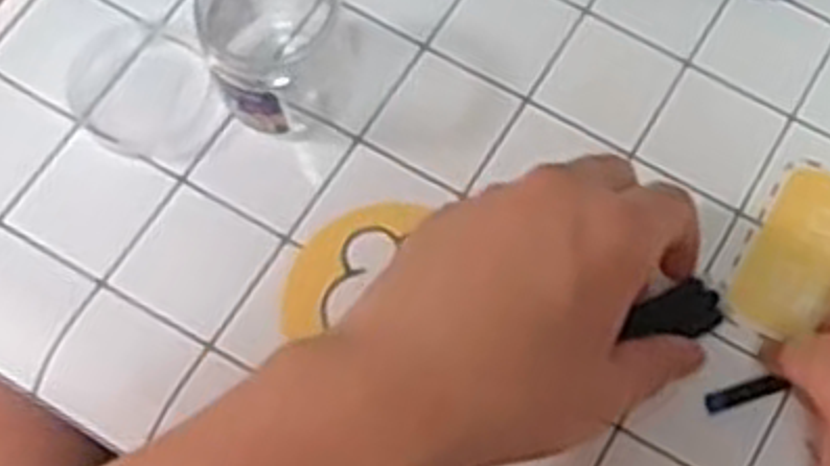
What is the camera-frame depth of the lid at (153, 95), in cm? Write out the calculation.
Opposite edges: (79, 54), (206, 139)
Physical size across the view ~ 6.0 cm
Size in pixels = sqrt((206 - 79)**2 + (139 - 54)**2) = 153 px
Focal length ~ 1340 px
Depth = focal length * physical size / size in pixels = 1340 * 6.0 / 153 = 52.5 cm
